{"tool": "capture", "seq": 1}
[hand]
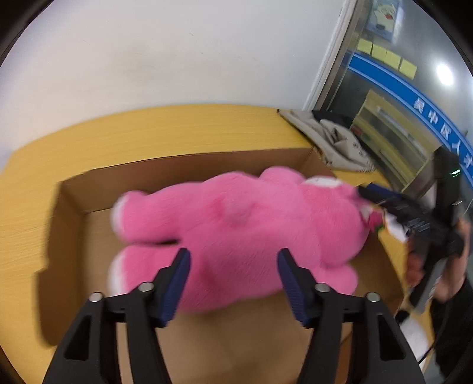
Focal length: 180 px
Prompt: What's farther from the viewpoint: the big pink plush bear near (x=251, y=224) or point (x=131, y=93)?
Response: Point (x=131, y=93).

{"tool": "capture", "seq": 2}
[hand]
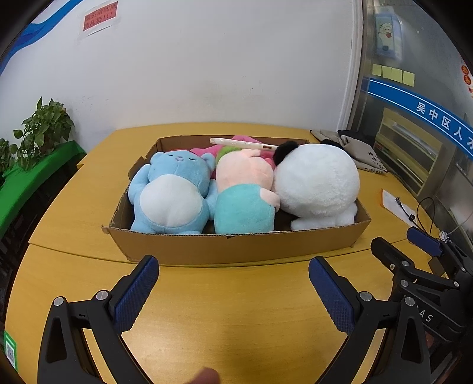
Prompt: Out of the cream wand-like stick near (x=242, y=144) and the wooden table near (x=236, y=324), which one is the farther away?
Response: The cream wand-like stick.

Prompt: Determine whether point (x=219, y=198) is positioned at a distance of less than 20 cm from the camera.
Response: No.

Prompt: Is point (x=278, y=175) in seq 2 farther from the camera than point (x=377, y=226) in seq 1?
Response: Yes.

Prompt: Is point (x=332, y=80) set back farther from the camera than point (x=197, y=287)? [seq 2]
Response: Yes.

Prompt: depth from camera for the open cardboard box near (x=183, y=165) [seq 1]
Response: 23.3 cm.

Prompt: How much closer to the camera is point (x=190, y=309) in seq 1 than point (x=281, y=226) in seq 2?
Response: 18.6 cm.

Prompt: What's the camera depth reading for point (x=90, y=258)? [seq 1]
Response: 19.0 cm.

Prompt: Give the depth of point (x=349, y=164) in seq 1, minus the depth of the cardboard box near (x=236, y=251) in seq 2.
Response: 22.7 cm.

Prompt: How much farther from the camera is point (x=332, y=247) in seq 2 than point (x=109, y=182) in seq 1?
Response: 9.6 cm.

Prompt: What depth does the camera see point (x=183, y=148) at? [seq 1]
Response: 38.6 cm.

